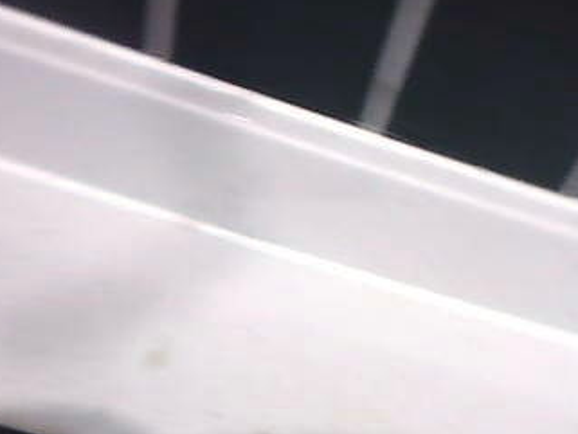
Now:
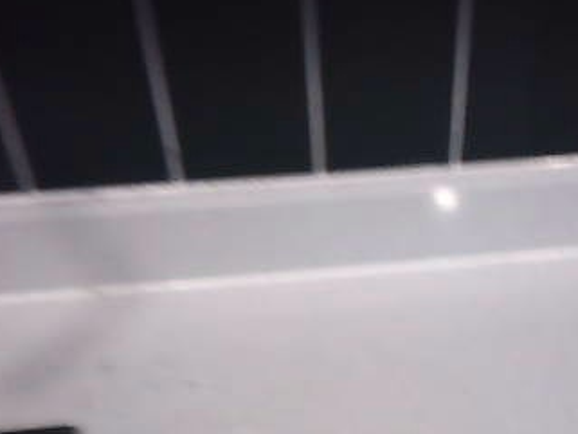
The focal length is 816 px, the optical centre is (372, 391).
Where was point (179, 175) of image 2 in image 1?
[374, 123]
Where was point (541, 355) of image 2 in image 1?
out of view
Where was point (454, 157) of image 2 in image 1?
out of view
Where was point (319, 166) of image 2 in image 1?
[577, 184]
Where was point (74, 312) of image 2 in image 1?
[148, 248]
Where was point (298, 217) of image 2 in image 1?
[512, 241]
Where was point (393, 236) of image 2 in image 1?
out of view
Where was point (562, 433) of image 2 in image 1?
out of view
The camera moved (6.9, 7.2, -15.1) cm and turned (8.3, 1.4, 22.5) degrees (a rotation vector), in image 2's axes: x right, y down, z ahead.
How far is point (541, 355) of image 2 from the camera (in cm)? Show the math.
Match in image 1: out of view, so can't triangulate
Estimated depth ≈ 43.9 cm
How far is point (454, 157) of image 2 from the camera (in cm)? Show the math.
Match in image 1: out of view, so can't triangulate
Estimated depth ≈ 46.3 cm
